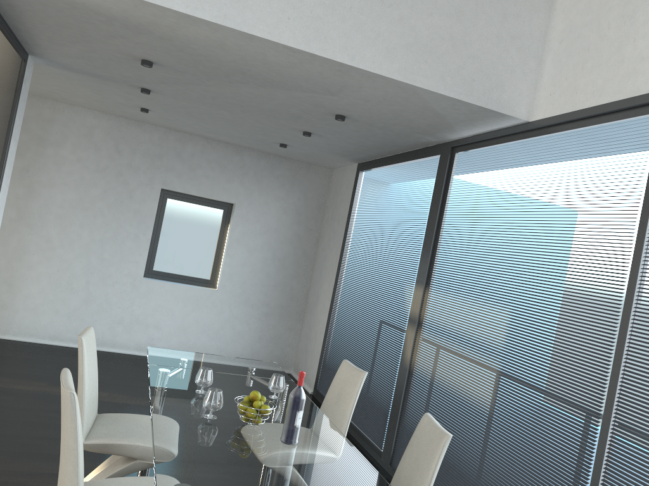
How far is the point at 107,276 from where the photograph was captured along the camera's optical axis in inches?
257

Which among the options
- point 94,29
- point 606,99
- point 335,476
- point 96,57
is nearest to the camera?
point 335,476

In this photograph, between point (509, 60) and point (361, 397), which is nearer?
point (509, 60)

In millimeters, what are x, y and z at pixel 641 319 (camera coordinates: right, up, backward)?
(1449, -352, -2572)

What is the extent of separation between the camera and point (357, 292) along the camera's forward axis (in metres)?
5.80

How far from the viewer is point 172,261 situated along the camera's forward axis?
6.94 metres

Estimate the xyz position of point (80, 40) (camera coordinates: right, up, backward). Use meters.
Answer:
(-1.64, 1.36, -3.78)

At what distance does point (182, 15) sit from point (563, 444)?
2971 mm

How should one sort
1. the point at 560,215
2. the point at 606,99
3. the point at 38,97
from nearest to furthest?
the point at 606,99, the point at 560,215, the point at 38,97

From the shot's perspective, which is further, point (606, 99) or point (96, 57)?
point (96, 57)

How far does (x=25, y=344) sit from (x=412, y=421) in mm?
4359

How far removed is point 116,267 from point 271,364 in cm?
323

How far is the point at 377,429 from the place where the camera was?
15.6 feet

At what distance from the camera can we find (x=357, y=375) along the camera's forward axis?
3397 millimetres

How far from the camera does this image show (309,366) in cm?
669

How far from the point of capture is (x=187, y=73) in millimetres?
4079

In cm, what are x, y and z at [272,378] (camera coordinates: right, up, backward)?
(-30, -78, -323)

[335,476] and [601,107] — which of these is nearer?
[335,476]

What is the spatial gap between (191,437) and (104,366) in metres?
3.95

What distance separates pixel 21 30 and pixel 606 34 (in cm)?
369

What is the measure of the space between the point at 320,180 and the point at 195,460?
5.39 metres

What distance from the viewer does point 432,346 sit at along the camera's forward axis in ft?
14.0

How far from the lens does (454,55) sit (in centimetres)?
342
